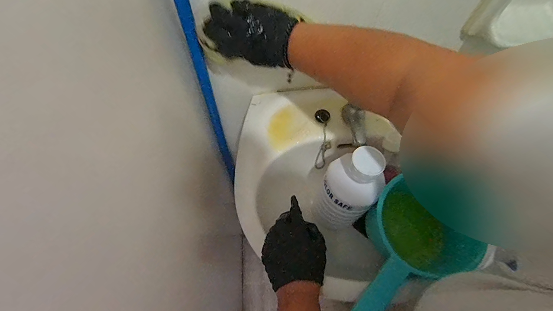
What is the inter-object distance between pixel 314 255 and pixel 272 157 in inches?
7.39

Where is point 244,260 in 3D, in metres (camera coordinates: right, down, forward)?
(-0.052, 0.171, 0.449)

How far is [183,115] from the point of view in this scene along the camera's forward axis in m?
0.52

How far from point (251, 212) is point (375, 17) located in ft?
1.44

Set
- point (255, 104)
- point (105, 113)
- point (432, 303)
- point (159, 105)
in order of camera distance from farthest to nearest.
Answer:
1. point (255, 104)
2. point (159, 105)
3. point (105, 113)
4. point (432, 303)

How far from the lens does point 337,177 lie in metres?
0.43

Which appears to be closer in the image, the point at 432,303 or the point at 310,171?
the point at 432,303

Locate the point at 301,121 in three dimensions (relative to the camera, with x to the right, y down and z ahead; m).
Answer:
(0.049, -0.067, 0.539)

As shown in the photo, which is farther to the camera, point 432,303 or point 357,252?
point 357,252

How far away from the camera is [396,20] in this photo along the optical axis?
52.6 cm

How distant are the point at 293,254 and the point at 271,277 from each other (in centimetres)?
4.5

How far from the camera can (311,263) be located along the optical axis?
0.40 metres

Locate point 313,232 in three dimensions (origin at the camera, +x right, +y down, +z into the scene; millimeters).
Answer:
(57, 117, 417)

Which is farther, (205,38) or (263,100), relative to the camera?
(263,100)

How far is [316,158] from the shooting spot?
586 mm

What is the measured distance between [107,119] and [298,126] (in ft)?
1.07

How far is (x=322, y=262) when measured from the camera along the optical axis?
39.7 cm

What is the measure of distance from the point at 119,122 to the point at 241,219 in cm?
25.7

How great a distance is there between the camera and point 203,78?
0.50 meters

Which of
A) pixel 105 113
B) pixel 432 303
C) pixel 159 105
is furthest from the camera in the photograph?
pixel 159 105

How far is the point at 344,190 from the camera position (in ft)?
1.39

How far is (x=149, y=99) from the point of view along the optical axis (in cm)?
48.5

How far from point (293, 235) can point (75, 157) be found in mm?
337
